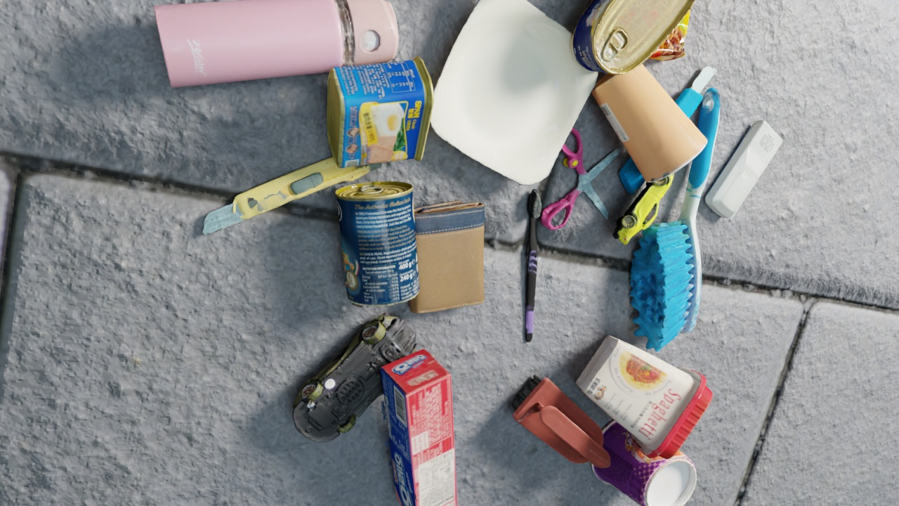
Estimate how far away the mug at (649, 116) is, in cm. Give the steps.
Edges: (614, 75), (676, 172)
Real size across the view ≈ 12.7 cm
Size in pixels = √((676 − 614)² + (172 − 75)²) = 115 px
Focal length ≈ 640 px
Distance = focal length × real size ÷ size in pixels = 640 × 12.7 ÷ 115 = 70.7 cm
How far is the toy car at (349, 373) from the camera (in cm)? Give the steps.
Edges: (299, 432), (408, 324)
Real size across the view ≈ 16.2 cm
Size in pixels = √((408 − 299)² + (432 − 324)²) = 153 px
Distance = focal length × real size ÷ size in pixels = 640 × 16.2 ÷ 153 = 67.8 cm
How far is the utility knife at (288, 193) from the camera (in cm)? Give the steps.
Edges: (202, 230), (379, 165)
Real size across the view ≈ 18.4 cm
Size in pixels = √((379 − 202)² + (230 − 165)²) = 189 px
Distance = focal length × real size ÷ size in pixels = 640 × 18.4 ÷ 189 = 62.3 cm
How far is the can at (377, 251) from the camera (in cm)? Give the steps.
Edges: (373, 182), (382, 304)
Real size across the view ≈ 12.2 cm
Size in pixels = √((382 − 373)² + (304 − 182)²) = 122 px
Distance = focal length × real size ÷ size in pixels = 640 × 12.2 ÷ 122 = 64.0 cm
